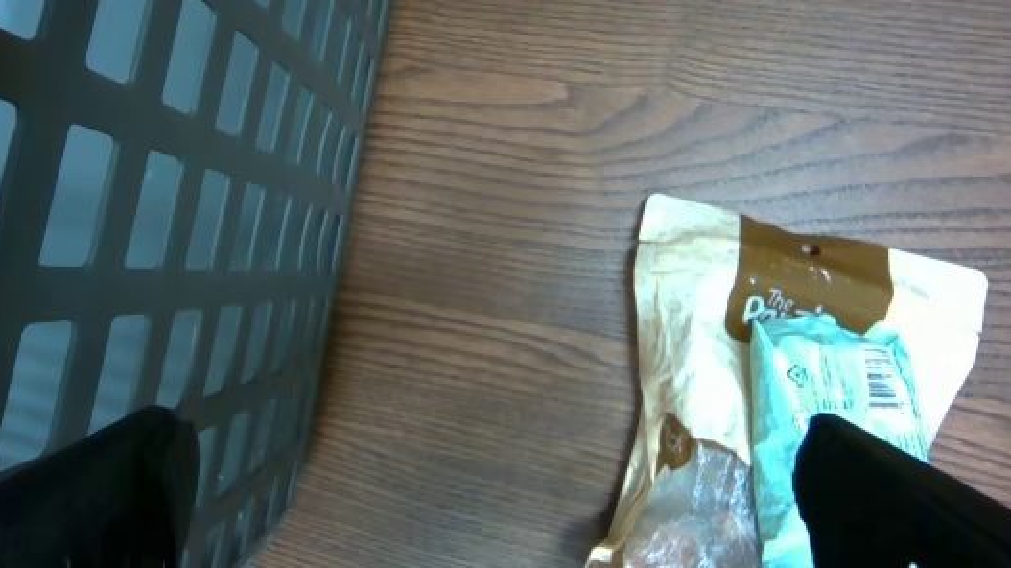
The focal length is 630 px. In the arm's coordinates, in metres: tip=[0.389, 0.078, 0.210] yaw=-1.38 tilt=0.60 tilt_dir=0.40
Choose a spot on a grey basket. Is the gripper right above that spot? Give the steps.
Grey basket: pixel (129, 23)
Where the gripper would land: (542, 347)
Offset right in the picture ~ -0.069 m
Offset up in the picture ~ 0.074 m
Picture right, in the arm's axes = (cos(yaw), sin(yaw)) = (cos(-1.38), sin(-1.38)) = (0.190, -0.982)
Picture up, in the arm's axes = (-sin(yaw), cos(yaw)) = (0.982, 0.190)
Move = offset right * picture right + offset up * picture up = -0.069 * (0.190, -0.982) + 0.074 * (0.982, 0.190) = (0.060, 0.082) m
Goal = tip + move = (0.389, 0.078) + (0.060, 0.082) = (0.449, 0.160) m
Distance to move = sqrt(0.060**2 + 0.082**2) = 0.102 m
Lined up (within 0.02 m)? 0.102 >= 0.02, so no
